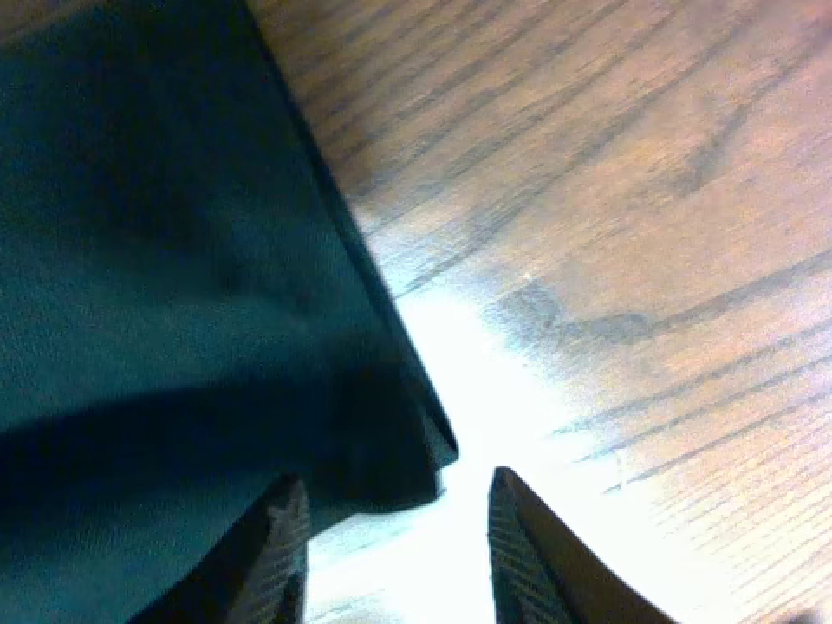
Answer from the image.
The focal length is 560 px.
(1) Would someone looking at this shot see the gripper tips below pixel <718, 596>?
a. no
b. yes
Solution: a. no
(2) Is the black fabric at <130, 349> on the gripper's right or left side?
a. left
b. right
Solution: a. left
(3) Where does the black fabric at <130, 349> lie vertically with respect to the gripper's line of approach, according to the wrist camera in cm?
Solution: 0.8 centimetres up
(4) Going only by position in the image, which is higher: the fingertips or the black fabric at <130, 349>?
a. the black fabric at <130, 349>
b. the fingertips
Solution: a. the black fabric at <130, 349>
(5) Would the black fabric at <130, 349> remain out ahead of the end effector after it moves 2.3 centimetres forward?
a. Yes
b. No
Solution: a. Yes
